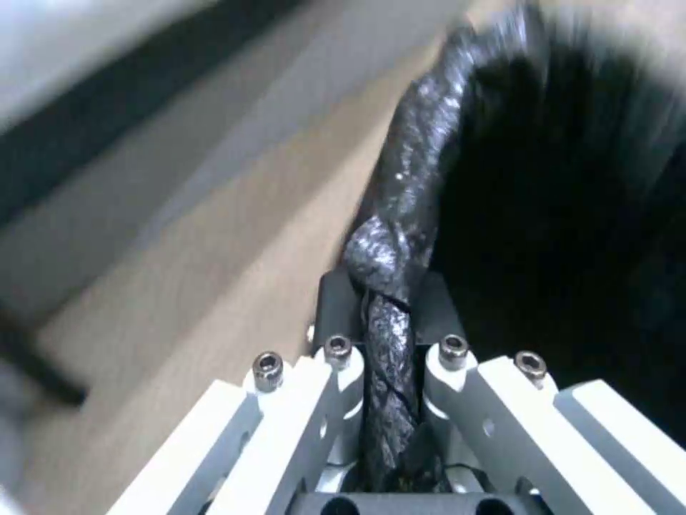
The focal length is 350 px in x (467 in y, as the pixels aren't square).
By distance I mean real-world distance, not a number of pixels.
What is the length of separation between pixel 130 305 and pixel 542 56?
45.6 cm

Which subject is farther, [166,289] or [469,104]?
[166,289]

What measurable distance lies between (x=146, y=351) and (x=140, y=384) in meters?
0.029

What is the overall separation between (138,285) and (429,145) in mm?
433

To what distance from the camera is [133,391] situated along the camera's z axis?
0.377 m

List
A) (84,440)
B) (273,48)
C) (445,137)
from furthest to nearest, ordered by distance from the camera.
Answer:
(273,48) > (84,440) > (445,137)

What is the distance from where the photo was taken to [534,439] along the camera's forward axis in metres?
0.067

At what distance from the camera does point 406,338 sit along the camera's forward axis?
0.101m

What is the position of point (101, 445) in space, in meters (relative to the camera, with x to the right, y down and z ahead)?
(-0.246, 0.140, 0.351)

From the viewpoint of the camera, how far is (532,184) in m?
0.172

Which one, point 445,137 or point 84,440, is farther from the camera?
point 84,440

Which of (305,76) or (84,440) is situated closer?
(84,440)

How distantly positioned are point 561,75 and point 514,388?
0.388ft

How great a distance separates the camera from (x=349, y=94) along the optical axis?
61.6cm

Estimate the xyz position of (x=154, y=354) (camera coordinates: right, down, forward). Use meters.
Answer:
(-0.216, 0.080, 0.397)

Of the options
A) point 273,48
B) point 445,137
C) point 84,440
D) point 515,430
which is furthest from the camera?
point 273,48

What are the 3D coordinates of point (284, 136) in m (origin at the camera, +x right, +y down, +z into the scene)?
(-0.096, -0.147, 0.553)

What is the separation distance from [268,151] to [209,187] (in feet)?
0.329

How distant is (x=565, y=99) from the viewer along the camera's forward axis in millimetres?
151

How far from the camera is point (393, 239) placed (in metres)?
0.109

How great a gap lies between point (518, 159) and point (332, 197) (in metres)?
0.357

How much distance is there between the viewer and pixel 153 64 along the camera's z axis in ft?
1.047

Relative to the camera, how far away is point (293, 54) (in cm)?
51.5
